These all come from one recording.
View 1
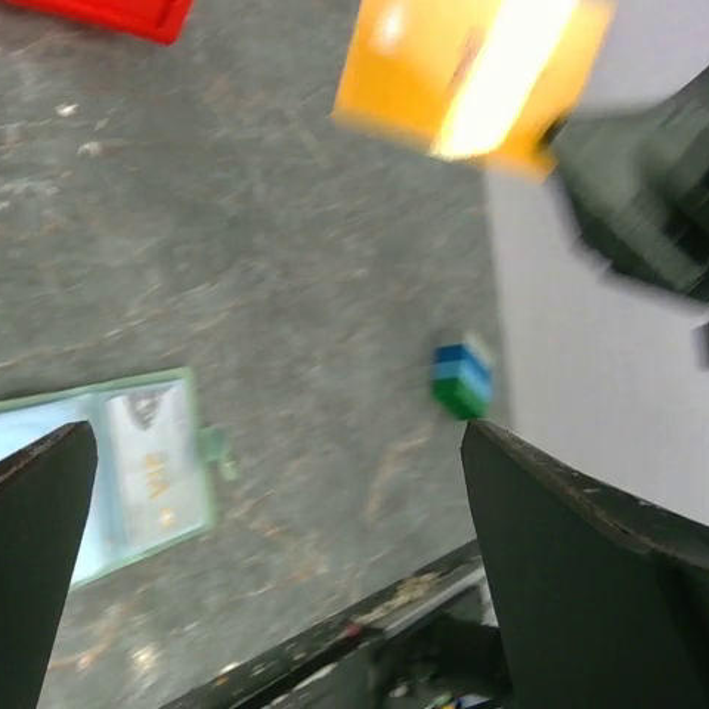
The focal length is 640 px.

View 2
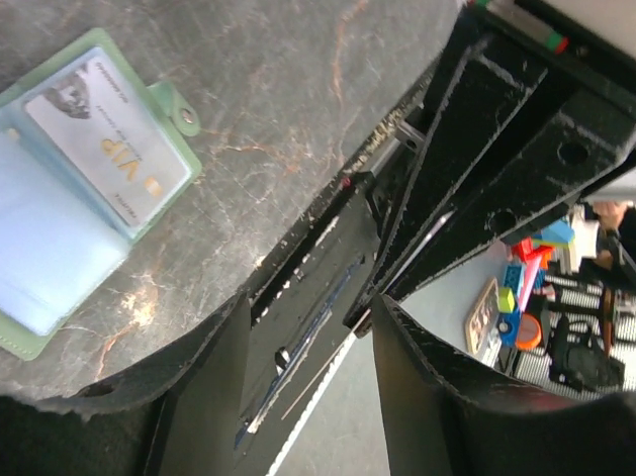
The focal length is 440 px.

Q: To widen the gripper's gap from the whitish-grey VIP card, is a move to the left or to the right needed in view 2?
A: Right.
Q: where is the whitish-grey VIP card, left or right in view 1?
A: Left.
